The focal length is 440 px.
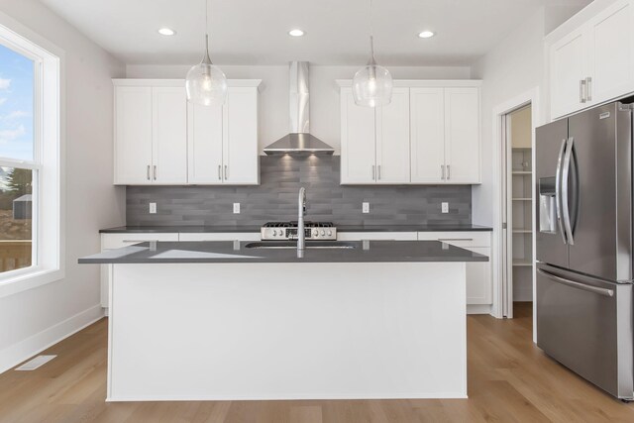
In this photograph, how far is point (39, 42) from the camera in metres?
3.39

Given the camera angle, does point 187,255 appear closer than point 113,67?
Yes

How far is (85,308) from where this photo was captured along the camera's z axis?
4.16 metres

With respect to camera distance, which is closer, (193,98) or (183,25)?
(193,98)

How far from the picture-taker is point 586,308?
2.80m

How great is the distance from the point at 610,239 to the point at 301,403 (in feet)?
6.65

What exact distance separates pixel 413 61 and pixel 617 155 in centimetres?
281

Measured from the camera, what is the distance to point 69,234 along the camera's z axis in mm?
3848

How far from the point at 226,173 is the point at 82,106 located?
148 cm

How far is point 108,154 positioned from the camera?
15.1 ft

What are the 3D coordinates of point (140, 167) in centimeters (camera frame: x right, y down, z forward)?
(-189, -47, 475)

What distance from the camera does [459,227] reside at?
4648 mm

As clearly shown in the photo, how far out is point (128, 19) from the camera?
3773 mm

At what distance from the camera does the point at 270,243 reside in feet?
10.8

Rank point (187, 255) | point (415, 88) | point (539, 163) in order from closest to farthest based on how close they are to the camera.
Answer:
point (187, 255) < point (539, 163) < point (415, 88)

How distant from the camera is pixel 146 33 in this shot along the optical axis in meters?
4.08

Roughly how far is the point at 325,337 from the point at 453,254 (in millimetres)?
870

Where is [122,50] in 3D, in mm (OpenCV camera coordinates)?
(-1992, -1652, 4539)

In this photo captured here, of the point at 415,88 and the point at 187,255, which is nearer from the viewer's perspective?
the point at 187,255

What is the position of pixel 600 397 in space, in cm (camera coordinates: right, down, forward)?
(167, 110, 262)

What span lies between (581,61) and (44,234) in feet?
14.1

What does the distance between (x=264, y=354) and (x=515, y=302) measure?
3703 mm

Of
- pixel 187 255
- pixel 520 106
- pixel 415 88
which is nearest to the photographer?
pixel 187 255
